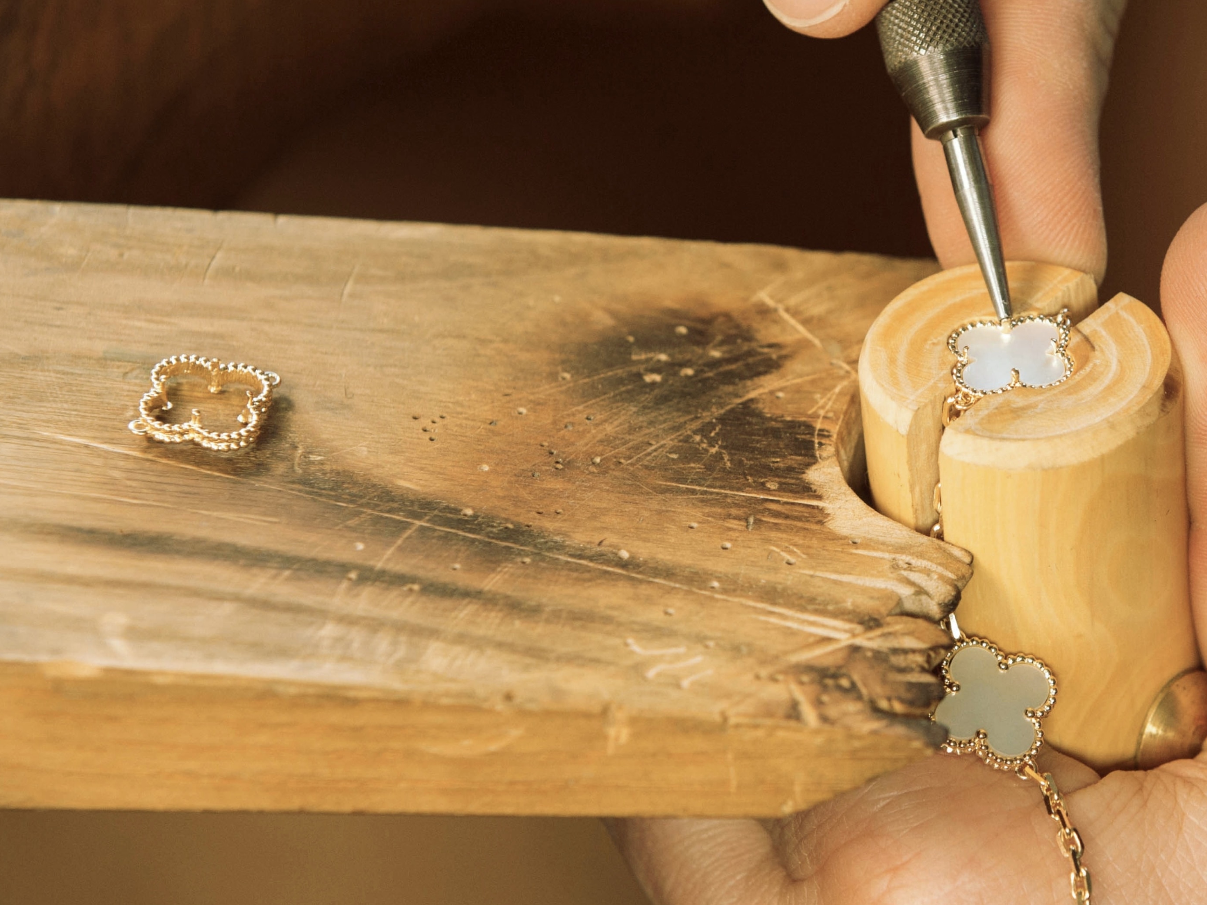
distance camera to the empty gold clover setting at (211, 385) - 17.4 cm
